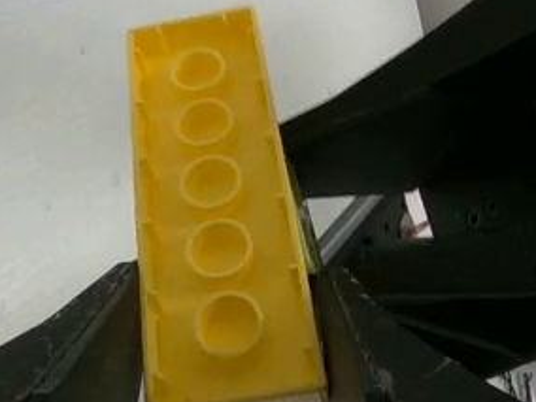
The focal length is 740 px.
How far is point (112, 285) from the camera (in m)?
0.129
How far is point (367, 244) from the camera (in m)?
0.553
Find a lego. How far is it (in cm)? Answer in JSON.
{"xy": [233, 350], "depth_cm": 12.7}
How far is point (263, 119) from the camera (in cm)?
15.7
